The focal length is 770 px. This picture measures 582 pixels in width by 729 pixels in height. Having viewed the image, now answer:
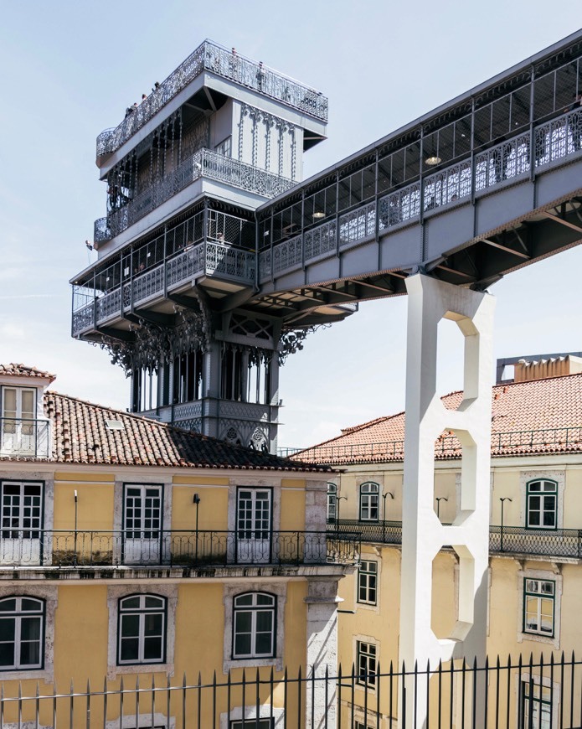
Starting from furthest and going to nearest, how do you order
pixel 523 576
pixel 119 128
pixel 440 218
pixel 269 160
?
pixel 119 128
pixel 269 160
pixel 523 576
pixel 440 218

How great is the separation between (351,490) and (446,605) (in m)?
7.45

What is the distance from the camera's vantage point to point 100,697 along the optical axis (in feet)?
63.8

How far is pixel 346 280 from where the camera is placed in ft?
78.6

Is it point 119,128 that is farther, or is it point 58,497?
point 119,128

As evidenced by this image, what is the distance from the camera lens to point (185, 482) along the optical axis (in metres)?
21.9

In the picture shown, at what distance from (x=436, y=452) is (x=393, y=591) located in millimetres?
5790

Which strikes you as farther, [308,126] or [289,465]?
[308,126]

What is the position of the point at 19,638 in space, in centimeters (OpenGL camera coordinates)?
(-679, -685, -1936)

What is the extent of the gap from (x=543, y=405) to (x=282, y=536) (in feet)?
38.9

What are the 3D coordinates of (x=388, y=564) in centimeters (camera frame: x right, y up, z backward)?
(380, -782, -3028)

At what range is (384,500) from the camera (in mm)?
31438

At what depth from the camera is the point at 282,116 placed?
1215 inches

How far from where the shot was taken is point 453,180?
66.2ft

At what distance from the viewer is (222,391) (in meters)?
30.0

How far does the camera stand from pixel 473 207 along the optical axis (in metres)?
19.5

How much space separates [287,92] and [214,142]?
373 centimetres

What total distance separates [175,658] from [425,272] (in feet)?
40.2

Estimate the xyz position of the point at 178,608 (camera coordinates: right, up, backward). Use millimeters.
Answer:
(-3018, -6566, -20797)

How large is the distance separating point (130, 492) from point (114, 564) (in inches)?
76.9

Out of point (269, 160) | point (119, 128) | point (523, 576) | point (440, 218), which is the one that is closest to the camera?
point (440, 218)

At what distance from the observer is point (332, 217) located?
24828mm

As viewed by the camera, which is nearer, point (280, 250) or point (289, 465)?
point (289, 465)
